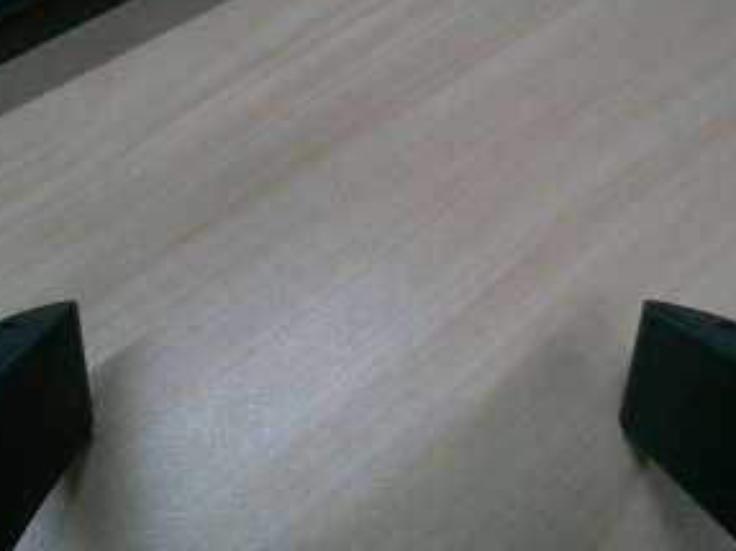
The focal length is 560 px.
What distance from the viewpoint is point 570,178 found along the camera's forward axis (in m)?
0.132

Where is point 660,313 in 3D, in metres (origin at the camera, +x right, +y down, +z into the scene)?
(0.042, 0.006, 0.087)

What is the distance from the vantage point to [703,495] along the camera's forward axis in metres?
0.082

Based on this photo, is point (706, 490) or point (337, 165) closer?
point (706, 490)

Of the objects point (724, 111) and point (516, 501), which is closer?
point (516, 501)

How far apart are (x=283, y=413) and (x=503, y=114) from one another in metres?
0.088

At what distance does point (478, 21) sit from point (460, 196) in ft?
0.186

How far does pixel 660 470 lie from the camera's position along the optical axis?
0.306ft

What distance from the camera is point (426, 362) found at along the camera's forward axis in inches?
4.34

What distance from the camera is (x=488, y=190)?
12.9 centimetres

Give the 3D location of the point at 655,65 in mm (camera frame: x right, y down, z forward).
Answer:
(71, -53, 150)

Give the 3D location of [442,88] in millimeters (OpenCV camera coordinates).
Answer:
(18, -46, 141)

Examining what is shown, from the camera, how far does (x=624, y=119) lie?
141 millimetres

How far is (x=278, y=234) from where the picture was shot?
11.9 cm

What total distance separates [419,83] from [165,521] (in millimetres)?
113

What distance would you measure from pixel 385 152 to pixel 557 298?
49 millimetres

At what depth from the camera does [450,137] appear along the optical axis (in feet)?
0.441

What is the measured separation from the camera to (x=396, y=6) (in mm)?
154

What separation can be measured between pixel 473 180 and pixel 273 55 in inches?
2.36

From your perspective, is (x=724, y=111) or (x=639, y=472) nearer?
(x=639, y=472)

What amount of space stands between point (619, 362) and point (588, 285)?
0.017 m
